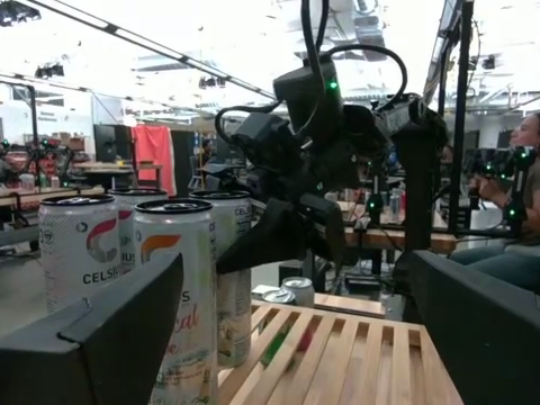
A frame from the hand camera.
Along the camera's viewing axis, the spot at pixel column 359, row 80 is 5107mm out.
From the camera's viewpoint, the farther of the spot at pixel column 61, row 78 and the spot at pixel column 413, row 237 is the spot at pixel column 61, row 78.
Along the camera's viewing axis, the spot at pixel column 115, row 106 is 5413mm out.
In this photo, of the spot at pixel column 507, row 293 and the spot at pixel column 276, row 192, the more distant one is the spot at pixel column 276, row 192.
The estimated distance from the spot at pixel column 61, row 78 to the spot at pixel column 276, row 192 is 5602mm.
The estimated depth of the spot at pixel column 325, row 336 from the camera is 389mm.
